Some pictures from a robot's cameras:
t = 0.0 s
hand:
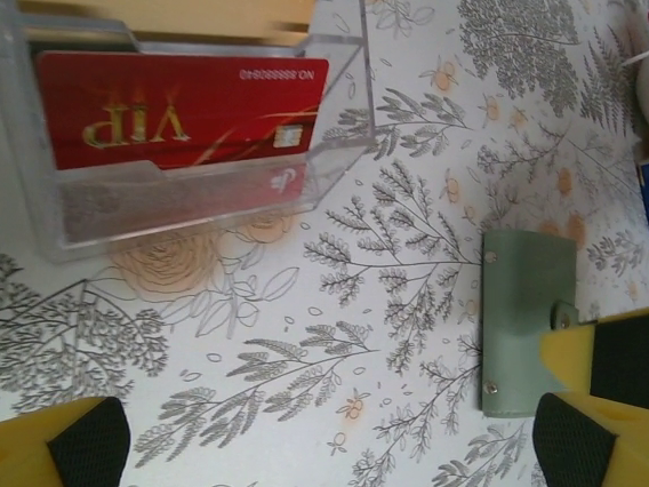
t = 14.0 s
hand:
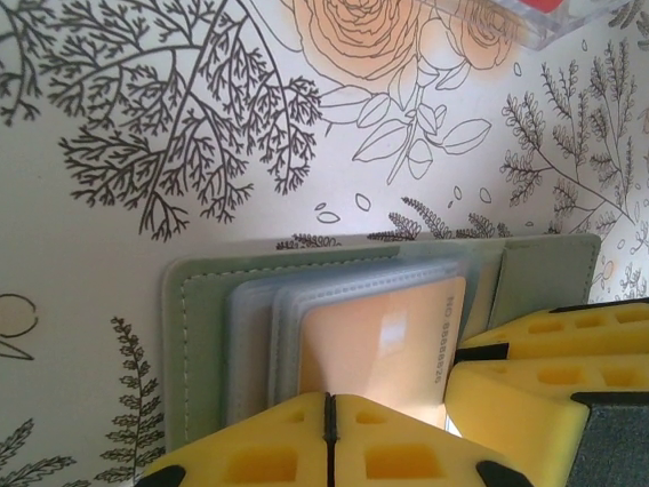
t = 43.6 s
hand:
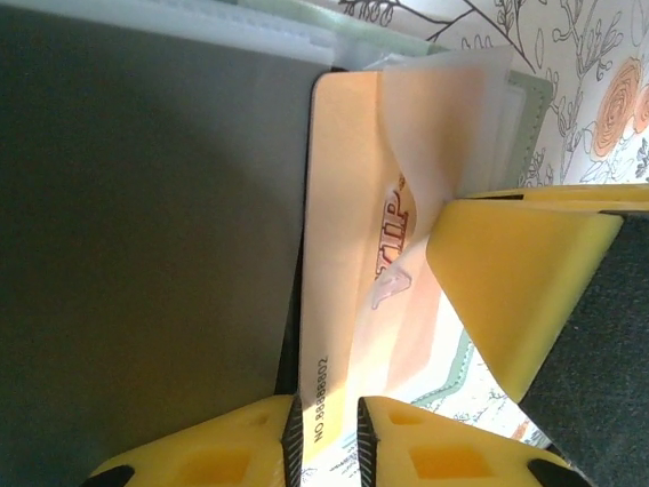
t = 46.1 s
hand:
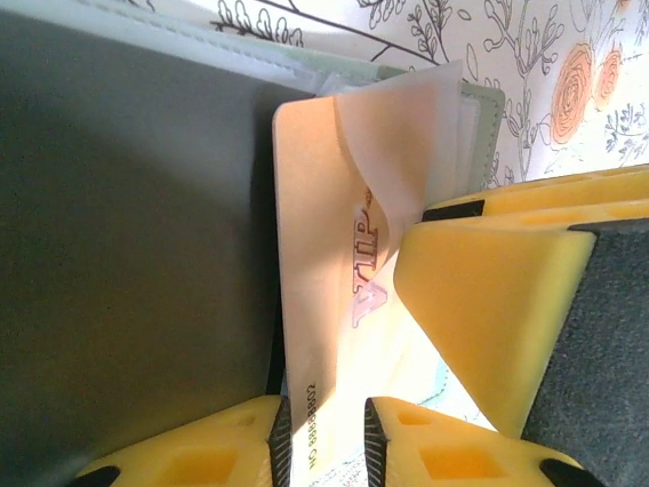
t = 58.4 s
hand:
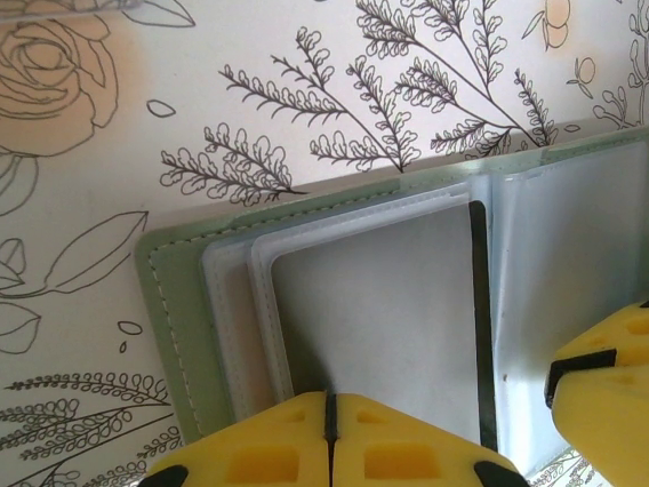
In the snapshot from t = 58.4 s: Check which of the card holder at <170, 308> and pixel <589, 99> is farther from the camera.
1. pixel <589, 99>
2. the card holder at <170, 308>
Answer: 1.
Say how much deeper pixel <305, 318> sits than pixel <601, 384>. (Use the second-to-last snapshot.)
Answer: 2.2 cm
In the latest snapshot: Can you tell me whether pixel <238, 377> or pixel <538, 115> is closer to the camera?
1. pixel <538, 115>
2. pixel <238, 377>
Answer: 2.
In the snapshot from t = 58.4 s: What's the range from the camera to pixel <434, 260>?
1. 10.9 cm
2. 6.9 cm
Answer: 1.
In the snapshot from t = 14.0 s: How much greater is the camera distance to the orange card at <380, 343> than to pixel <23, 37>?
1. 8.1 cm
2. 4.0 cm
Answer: 2.
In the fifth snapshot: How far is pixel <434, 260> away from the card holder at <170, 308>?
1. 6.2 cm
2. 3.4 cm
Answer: 1.
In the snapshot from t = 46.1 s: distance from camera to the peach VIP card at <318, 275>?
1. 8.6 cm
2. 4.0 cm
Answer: 1.
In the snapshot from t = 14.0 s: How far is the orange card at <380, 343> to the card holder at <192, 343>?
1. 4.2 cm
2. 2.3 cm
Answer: 1.
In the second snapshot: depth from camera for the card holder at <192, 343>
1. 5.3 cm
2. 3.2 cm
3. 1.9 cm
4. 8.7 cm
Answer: 4.
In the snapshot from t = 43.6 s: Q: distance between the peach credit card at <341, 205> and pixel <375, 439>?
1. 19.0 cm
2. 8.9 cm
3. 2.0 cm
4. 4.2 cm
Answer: 4.
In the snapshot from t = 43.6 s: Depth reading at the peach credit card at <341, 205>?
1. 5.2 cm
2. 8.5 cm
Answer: 2.
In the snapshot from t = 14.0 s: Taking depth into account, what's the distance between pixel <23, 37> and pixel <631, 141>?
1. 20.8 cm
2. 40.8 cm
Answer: 1.
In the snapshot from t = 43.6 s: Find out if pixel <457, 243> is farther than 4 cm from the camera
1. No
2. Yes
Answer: 2.
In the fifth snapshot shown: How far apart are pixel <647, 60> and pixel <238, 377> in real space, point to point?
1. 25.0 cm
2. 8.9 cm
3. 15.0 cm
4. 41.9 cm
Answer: 3.
